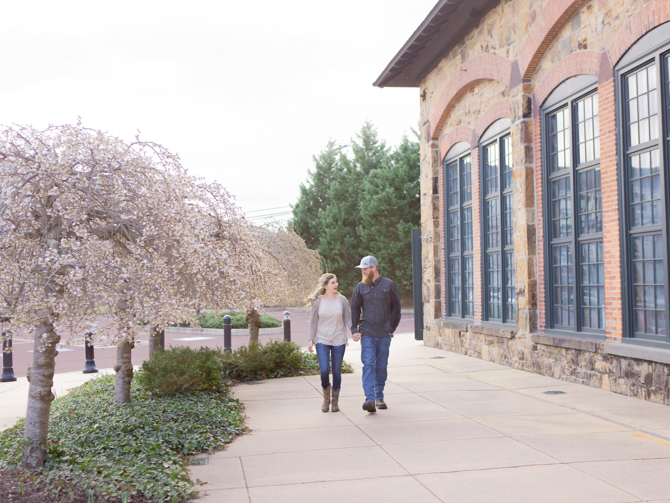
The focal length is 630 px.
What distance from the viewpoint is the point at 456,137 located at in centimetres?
1431

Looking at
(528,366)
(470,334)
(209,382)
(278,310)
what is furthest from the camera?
(278,310)

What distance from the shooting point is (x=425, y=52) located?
14.9m

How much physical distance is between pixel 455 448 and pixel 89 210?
386cm

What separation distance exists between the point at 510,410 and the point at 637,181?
3.53 metres

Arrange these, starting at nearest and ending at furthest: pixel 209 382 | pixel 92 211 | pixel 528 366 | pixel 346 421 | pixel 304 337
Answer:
pixel 92 211 → pixel 346 421 → pixel 209 382 → pixel 528 366 → pixel 304 337

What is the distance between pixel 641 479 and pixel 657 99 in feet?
16.5

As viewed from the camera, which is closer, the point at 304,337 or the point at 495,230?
the point at 495,230

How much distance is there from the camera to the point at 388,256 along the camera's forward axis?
36679 mm

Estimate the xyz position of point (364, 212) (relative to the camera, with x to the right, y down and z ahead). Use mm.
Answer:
(1736, -2309, 37293)

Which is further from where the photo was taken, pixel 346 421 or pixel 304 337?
pixel 304 337

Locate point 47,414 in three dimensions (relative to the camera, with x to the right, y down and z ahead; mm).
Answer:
(-2539, 1440, 5577)

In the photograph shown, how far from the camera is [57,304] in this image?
476 cm

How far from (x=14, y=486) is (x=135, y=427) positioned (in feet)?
6.98

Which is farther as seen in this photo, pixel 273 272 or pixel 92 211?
pixel 273 272

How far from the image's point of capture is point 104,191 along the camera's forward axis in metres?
5.50

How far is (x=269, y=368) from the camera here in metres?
11.2

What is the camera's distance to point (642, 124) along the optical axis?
8.32 meters

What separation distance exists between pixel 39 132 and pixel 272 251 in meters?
13.0

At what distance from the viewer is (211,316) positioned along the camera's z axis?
27480 millimetres

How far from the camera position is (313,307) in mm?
7827

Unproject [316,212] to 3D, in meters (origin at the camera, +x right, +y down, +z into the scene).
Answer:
(-1.31, -2.72, 44.55)

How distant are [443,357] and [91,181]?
32.4 ft
